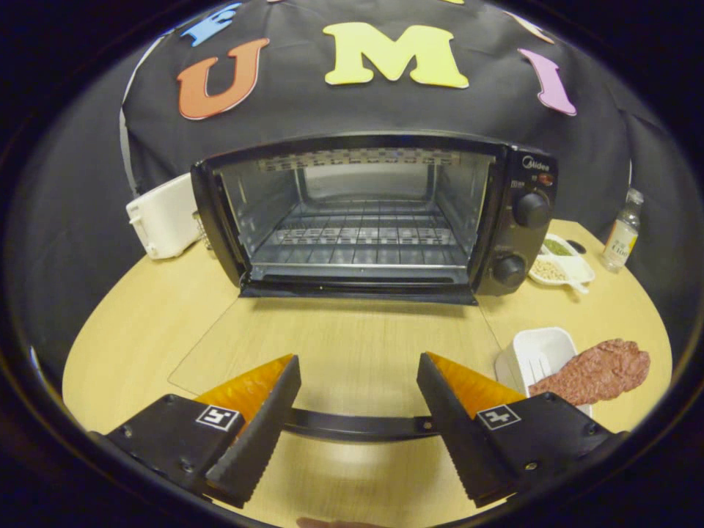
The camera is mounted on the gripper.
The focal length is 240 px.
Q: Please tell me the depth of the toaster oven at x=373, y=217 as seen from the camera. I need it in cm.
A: 35.9 cm.
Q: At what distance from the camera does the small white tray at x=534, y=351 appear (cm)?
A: 15.8 cm.
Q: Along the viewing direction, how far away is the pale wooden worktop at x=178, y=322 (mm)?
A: 248 mm.
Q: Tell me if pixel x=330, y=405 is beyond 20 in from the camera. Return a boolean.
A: False
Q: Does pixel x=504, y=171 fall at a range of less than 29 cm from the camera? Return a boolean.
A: True
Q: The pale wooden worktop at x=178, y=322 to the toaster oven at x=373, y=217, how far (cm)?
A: 34.1 cm.
